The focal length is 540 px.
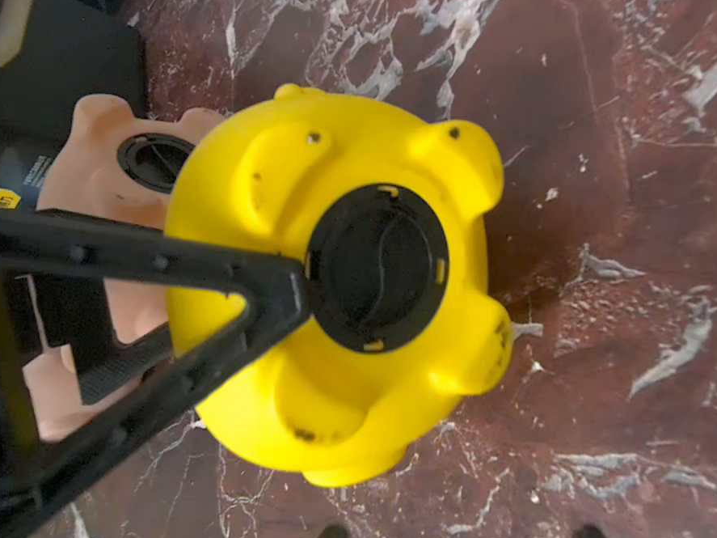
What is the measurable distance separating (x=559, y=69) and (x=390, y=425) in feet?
0.449

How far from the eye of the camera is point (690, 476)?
14.9 cm

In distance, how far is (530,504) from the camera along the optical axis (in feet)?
0.618

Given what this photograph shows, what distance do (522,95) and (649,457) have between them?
0.132m

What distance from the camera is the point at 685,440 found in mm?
151

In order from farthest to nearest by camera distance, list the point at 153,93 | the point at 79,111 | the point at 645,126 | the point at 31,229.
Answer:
the point at 153,93 → the point at 79,111 → the point at 645,126 → the point at 31,229

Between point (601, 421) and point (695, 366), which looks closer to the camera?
point (695, 366)

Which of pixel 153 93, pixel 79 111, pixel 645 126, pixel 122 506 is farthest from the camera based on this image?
pixel 153 93

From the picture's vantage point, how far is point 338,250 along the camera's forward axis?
0.148 metres

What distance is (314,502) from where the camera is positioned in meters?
0.276

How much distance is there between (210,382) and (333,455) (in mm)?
39

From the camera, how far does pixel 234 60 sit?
393 mm

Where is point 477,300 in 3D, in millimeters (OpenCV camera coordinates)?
(36, 9, 161)

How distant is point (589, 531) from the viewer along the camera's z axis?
0.303ft

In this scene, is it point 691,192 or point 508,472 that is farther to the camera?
point 508,472

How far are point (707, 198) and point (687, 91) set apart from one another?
1.36 inches

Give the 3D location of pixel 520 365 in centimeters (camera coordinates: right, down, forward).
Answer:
(6.1, 3.3, 19.7)

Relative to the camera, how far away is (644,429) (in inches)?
6.32

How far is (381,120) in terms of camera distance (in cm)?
15.2

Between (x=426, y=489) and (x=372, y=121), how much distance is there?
0.144 meters

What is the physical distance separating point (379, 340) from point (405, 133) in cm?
5.5

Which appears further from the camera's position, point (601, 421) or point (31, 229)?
point (601, 421)

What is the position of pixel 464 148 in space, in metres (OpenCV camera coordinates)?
(0.030, -0.032, 0.149)
